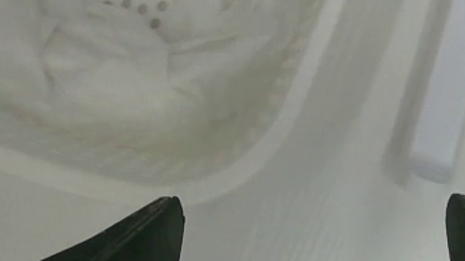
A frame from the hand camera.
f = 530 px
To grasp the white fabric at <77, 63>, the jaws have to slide left.
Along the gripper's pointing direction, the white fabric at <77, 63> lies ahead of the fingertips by 124 millimeters.
